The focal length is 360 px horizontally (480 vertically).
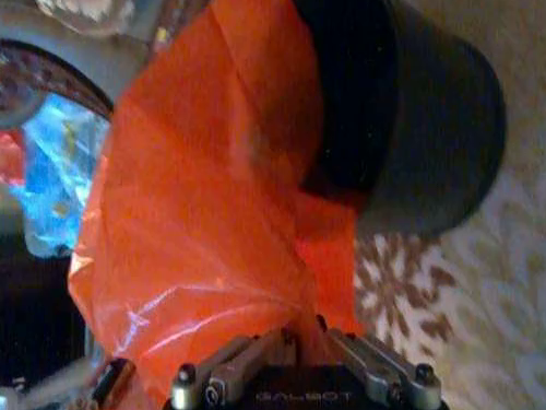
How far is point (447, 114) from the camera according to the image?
13.74 inches

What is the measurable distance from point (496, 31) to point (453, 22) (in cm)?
6.0

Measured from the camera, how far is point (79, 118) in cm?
107.5

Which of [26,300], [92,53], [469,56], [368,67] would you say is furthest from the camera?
[26,300]

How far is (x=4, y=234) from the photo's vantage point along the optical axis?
1957 millimetres

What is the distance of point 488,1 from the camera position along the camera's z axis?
18.78 inches

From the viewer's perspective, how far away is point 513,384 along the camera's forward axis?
446 mm

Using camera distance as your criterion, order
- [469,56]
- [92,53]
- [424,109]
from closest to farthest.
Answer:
[424,109] → [469,56] → [92,53]

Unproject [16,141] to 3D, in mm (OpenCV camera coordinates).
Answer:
(-894, -166, 1235)

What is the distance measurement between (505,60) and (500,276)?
0.693ft

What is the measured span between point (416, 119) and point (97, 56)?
0.813 meters

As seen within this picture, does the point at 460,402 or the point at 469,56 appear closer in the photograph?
the point at 469,56

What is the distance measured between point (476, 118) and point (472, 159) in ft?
0.115

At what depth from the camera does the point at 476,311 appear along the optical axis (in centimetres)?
48.1

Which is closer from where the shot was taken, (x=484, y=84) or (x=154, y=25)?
(x=484, y=84)

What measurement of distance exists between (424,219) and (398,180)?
0.119 metres

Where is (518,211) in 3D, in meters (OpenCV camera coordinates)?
(0.310, 0.006, 0.446)

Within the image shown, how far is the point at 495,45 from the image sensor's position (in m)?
0.471

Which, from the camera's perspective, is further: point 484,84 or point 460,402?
point 460,402

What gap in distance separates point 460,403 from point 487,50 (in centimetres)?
36.8

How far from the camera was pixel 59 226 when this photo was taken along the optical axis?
1246 mm

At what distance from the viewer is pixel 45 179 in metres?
1.262

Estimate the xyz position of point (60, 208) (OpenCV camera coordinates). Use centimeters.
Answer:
(-76.1, 0.9, 126.8)
